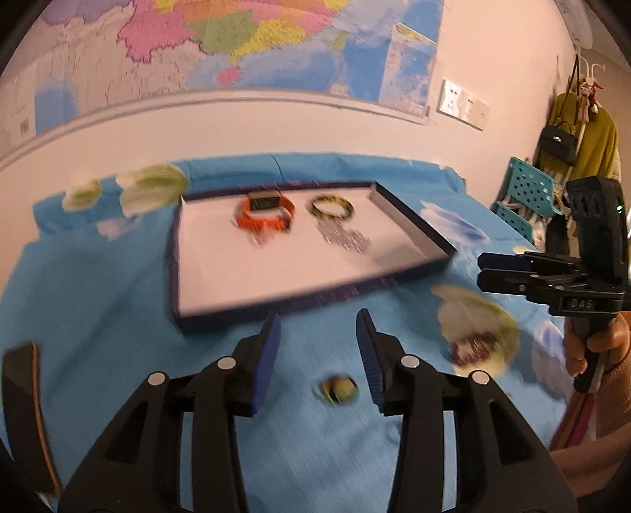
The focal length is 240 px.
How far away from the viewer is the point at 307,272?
9.32 inches

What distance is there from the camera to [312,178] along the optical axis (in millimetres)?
407

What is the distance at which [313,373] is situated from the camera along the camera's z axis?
6.26 inches

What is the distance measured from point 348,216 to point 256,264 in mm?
147

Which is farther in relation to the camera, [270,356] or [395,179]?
[395,179]

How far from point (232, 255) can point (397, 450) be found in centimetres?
22.6

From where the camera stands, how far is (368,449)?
117mm

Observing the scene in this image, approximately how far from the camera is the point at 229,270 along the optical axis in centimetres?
22.1

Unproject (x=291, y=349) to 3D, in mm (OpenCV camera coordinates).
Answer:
(-19, 71, 172)

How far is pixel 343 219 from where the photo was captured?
316 millimetres

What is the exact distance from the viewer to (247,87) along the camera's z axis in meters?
0.291

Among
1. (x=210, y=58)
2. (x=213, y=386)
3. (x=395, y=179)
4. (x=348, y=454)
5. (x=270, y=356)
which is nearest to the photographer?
(x=213, y=386)

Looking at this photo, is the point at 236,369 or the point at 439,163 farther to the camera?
the point at 439,163

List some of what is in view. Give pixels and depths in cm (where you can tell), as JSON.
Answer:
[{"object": "small yellow-green ring", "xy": [338, 388]}, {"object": "shallow tray", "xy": [175, 276], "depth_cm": 17.5}, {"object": "blue flowered cloth", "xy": [118, 315], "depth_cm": 15.3}, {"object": "dark red bead bracelet", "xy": [473, 349]}, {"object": "clear bead bracelet", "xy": [347, 238]}, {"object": "orange watch", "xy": [264, 215]}]

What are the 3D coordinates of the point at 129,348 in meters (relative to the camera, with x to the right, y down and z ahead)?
(-0.146, 0.073, 0.136)

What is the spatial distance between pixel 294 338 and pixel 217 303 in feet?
0.233

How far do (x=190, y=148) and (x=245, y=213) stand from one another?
16.9cm

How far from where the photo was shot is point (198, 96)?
268mm
